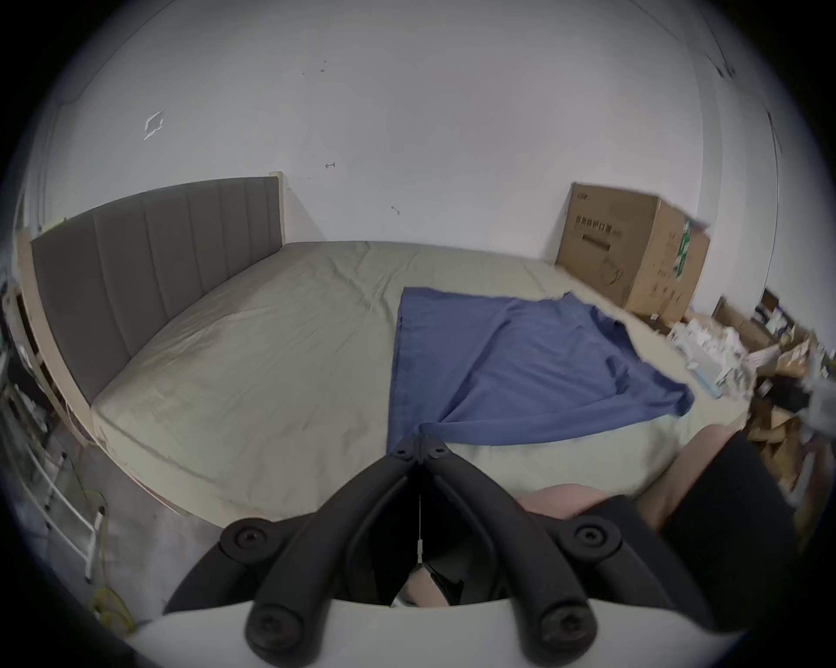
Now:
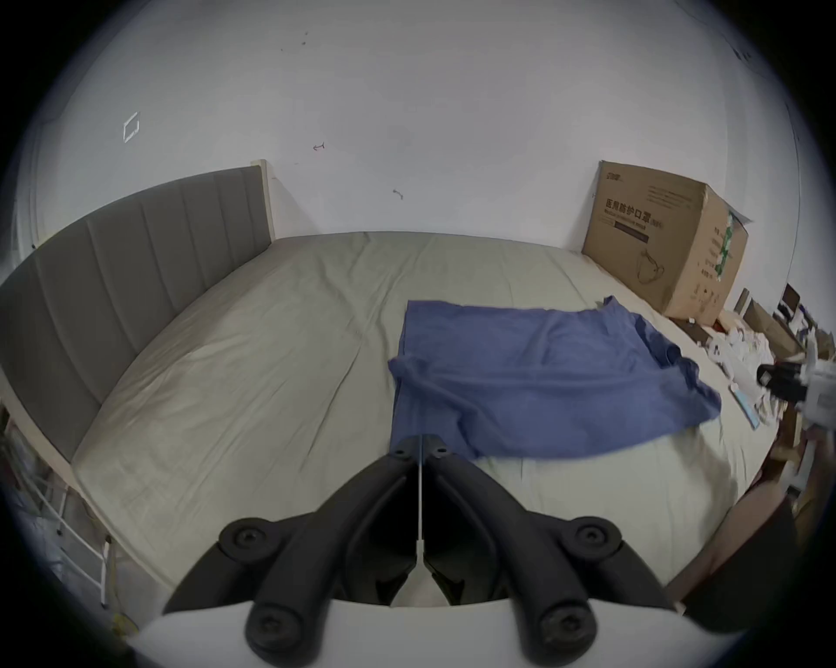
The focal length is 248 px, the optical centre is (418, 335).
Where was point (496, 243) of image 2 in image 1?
[477, 253]
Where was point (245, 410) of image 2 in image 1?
[284, 348]
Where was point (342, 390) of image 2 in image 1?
[358, 336]
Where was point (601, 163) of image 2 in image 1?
[573, 185]
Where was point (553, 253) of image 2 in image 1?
[528, 263]
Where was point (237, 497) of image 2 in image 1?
[277, 397]
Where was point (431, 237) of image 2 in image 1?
[422, 247]
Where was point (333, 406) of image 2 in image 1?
[352, 344]
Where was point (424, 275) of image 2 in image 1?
[416, 273]
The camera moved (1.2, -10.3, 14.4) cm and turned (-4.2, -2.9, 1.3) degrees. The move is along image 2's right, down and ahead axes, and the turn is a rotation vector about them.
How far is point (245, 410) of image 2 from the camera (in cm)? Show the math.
Same point in image 1: (284, 348)
Lens distortion: too large to triangulate
Depth by eye: about 27.0 cm
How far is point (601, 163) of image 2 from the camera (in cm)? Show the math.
Same point in image 1: (573, 185)
Lens distortion: too large to triangulate
Depth by eye: about 77.2 cm
